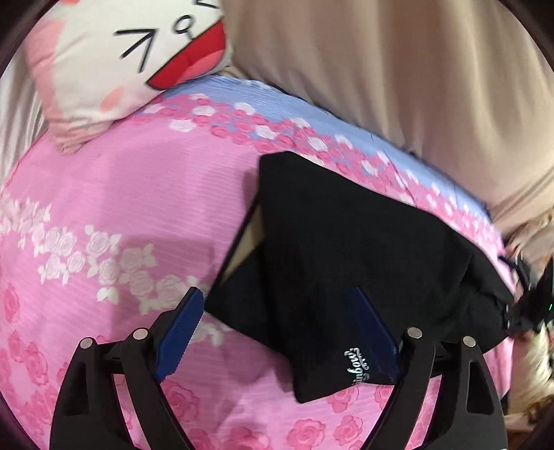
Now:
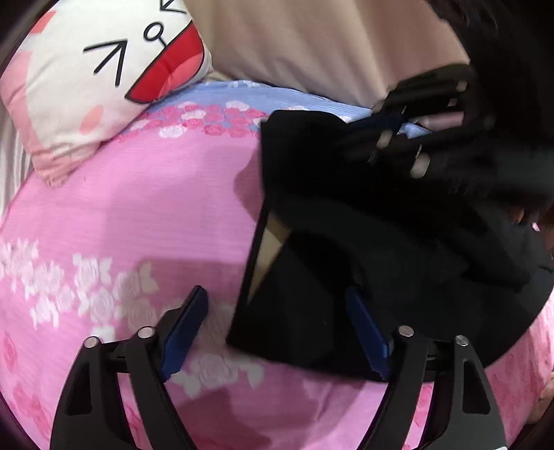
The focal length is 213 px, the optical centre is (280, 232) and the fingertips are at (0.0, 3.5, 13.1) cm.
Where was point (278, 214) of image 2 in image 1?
[262, 217]
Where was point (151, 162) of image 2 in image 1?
[159, 152]
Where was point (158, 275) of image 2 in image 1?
[158, 254]
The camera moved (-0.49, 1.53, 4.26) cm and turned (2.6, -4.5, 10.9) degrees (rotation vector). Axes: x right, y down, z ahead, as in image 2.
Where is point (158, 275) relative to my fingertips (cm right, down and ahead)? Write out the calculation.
In image 1: (158, 254)
Lens distortion: large, but it mostly cancels out here
With the camera's turn undone = (158, 254) rotated by (-2.6, 4.5, -10.9) degrees = (185, 283)
Disparity in x = 185 − 158 = 27 px
Pixels from centre = 185 − 280 = -95 px
Depth = (focal length × move right − pixels from centre × move ahead) ÷ disparity = (213 × (-0.49) − (-95) × 4.26) ÷ 27 = (-104.37 − (-404.7)) ÷ 27 = 300.33 ÷ 27 = 11.1 cm
Right of the camera ≈ -7.3 cm
Down from the camera ≈ 2.6 cm
From the fingertips = (right, down, depth) − fingertips = (-7.3, 2.6, 11.1) − (0.0, 3.5, 13.1) = (-7.3, -0.9, -2.0) cm
Would closing now pinch that exact spot? no
